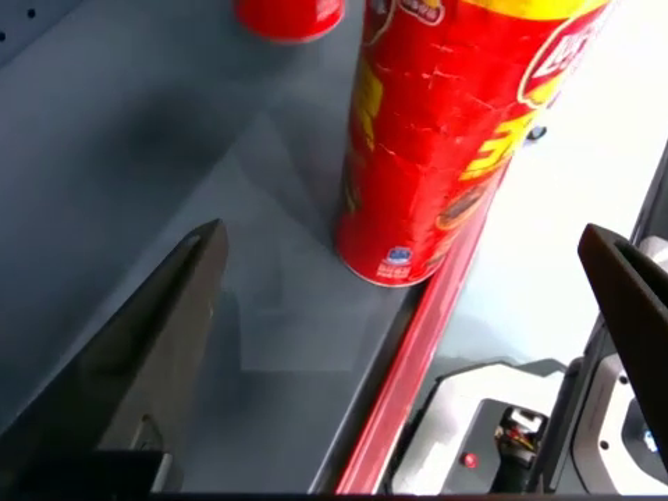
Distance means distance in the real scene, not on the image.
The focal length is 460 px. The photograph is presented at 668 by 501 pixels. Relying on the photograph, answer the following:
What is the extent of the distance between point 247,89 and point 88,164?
0.109 meters

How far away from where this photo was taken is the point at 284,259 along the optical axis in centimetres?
26.1

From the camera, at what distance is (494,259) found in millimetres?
1306

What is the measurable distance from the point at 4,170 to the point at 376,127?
0.786 ft

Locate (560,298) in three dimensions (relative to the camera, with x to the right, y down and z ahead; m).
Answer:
(0.643, 0.138, 1.249)

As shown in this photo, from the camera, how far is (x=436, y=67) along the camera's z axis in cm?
12.6

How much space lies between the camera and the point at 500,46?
0.114 meters

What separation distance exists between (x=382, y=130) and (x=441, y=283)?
128 mm

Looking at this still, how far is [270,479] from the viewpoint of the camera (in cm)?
21.1

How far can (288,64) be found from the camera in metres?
0.325

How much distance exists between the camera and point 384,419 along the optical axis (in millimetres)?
226

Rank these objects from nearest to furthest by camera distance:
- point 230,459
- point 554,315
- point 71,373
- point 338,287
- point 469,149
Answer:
point 71,373 < point 469,149 < point 230,459 < point 338,287 < point 554,315

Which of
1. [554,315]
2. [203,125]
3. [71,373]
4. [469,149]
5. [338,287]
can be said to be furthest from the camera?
[554,315]

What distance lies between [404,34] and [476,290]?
1.209 m

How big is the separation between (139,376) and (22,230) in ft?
0.768

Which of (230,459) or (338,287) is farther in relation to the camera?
(338,287)

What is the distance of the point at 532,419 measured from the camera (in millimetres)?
948

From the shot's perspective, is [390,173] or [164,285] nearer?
[164,285]

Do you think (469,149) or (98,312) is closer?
(469,149)

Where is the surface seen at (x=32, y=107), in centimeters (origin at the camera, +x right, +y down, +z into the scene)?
(-18.7, -8.9, 30.3)

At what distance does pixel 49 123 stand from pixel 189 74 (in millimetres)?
90

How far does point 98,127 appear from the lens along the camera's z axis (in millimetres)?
298

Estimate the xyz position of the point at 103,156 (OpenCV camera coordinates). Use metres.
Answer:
(-0.139, -0.057, 0.289)
